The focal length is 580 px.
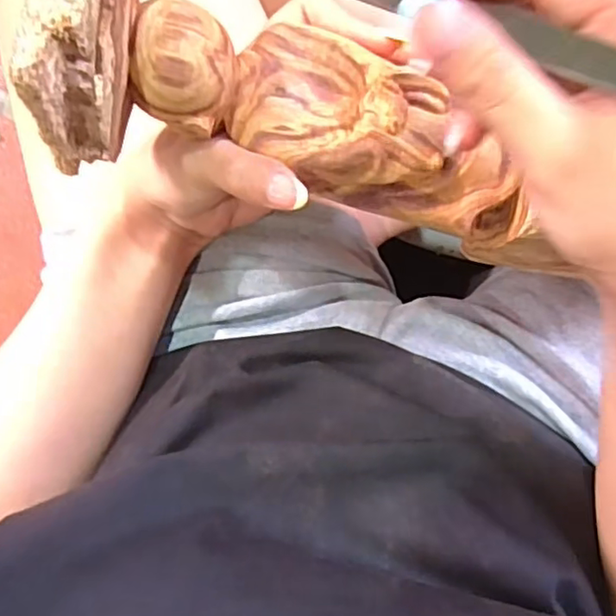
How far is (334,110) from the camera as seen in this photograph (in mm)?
258

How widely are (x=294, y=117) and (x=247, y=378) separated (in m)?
0.116

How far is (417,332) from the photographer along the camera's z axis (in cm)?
32.6

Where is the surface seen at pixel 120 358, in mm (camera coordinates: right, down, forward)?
(-94, 28, 318)

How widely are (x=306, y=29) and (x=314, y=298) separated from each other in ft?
0.452

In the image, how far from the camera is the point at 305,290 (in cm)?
33.9

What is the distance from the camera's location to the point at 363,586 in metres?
0.193

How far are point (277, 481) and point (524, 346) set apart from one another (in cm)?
17.1

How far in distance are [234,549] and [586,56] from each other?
19.4 centimetres

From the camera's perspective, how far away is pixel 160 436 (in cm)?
27.9

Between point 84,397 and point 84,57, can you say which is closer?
point 84,57

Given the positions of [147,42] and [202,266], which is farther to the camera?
[202,266]

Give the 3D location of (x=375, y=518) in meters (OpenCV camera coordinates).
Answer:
(0.029, 0.092, 0.242)

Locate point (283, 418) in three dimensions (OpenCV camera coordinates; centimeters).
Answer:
(-1.1, 5.3, 27.7)

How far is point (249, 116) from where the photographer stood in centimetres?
25.1

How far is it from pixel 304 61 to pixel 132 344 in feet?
0.538

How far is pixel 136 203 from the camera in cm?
30.7

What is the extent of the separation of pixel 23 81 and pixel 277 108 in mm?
93

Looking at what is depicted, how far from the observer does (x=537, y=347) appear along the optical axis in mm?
320

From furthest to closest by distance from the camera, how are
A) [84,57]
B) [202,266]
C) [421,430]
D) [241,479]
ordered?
1. [202,266]
2. [421,430]
3. [241,479]
4. [84,57]

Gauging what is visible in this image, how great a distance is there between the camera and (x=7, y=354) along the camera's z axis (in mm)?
314

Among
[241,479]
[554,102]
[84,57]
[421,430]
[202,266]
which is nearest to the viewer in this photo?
[554,102]
